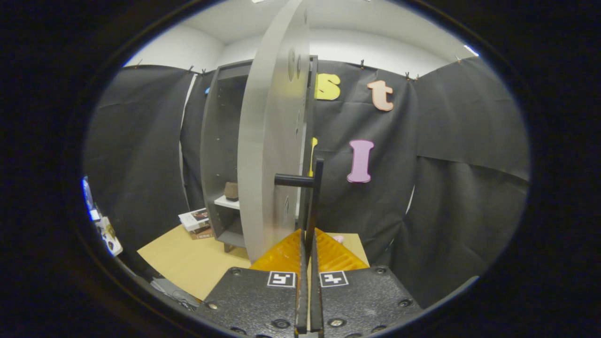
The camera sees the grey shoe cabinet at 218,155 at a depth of fifty-four centimetres.
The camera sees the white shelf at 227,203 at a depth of fifty-four centimetres.
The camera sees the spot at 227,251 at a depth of fifty-nine centimetres.
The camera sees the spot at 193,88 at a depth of eighty-two centimetres.
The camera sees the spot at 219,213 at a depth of fifty-eight centimetres.
